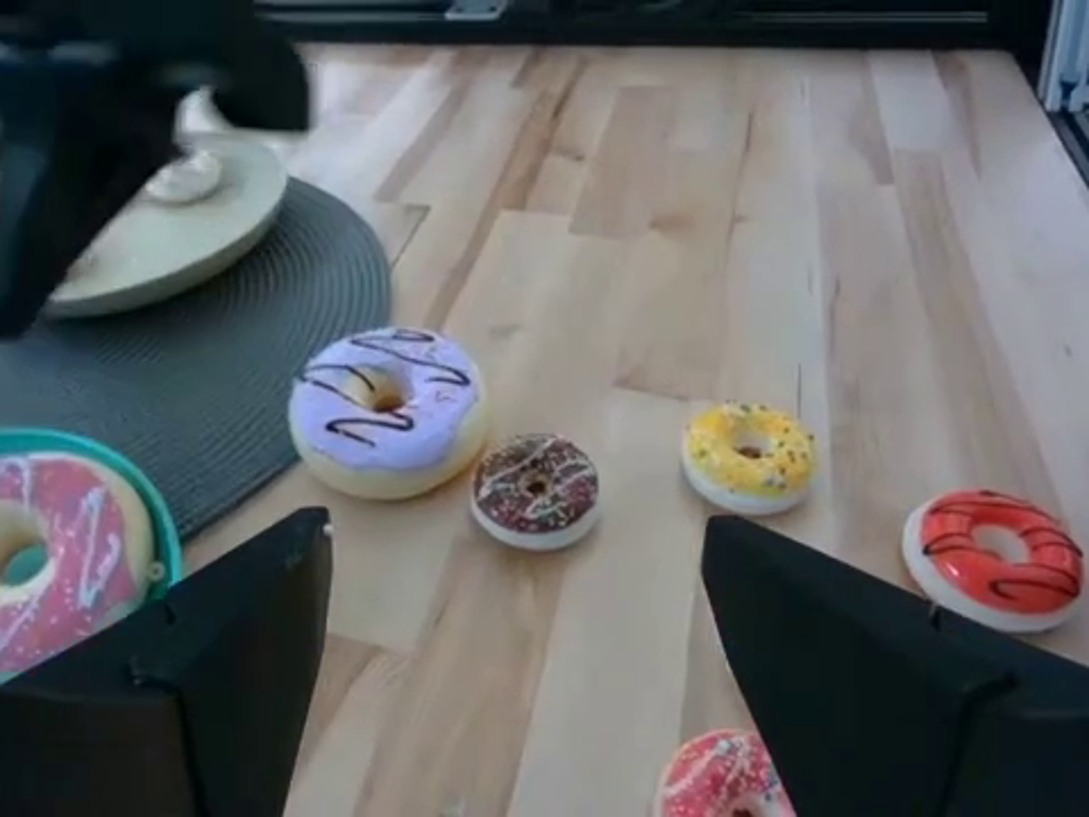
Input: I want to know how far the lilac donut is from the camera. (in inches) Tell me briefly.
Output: Maybe 11.3 in.
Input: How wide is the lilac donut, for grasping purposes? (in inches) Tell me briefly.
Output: 3.0 in wide.
